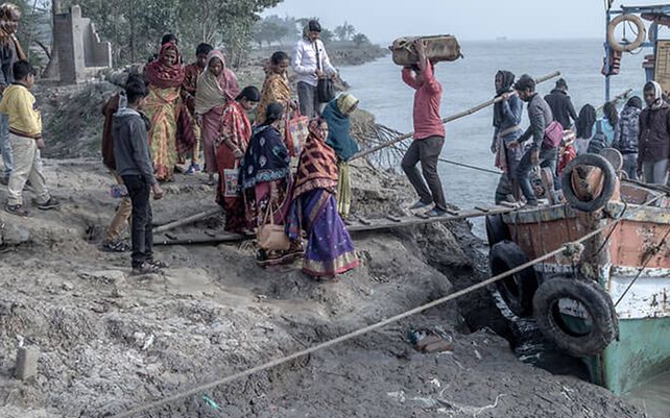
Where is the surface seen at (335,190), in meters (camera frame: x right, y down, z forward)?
(0.01, -0.16, 7.46)

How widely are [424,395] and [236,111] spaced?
12.1ft

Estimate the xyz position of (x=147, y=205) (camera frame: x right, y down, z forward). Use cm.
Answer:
(-149, -2, 722)

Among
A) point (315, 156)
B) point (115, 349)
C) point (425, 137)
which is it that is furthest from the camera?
point (425, 137)

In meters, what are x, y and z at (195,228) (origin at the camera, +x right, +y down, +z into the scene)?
(-1.31, 0.19, 8.51)

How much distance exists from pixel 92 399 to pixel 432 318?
3135 millimetres

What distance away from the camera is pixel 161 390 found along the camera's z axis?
19.1 feet

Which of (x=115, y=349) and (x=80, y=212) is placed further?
(x=80, y=212)

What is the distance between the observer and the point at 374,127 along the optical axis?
49.8 ft

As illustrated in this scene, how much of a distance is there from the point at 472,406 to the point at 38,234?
12.7 feet

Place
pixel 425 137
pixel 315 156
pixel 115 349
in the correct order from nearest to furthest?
1. pixel 115 349
2. pixel 315 156
3. pixel 425 137

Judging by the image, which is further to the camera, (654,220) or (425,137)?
(425,137)

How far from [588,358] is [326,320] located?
2.14 metres

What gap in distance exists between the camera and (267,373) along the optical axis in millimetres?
6309

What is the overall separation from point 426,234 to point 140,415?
4.74 metres

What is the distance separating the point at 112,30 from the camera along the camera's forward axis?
2595 cm

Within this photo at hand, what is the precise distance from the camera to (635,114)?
36.6ft

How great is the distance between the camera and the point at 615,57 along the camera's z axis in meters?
13.4

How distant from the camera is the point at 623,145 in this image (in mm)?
11149

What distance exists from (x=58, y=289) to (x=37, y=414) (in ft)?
4.79

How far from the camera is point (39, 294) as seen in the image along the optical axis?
6.56 meters

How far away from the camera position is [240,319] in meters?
6.72

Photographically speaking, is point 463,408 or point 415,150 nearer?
point 463,408
